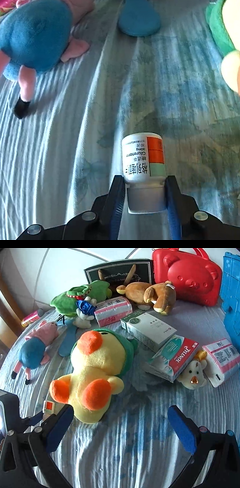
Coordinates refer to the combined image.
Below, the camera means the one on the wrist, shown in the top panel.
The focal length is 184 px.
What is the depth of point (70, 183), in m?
0.140
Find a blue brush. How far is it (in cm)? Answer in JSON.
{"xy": [137, 13], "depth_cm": 20.4}
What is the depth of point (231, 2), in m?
0.106
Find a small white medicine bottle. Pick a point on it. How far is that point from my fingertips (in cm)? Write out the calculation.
Where the fingertips would meet: pixel (144, 180), depth ≈ 13.1 cm
Small white medicine bottle: pixel (143, 165), depth ≈ 10.6 cm
Ahead = object depth − fingertip depth = 10.6 − 13.1 = -2.5 cm
Right of the fingertips ≈ -0.1 cm
Down from the fingertips ≈ -1.6 cm
Total distance = √(ahead² + right² + down²) = √((-2.5)² + (-0.1)² + (-1.6)²) = 3.0 cm
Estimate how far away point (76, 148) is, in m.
0.151
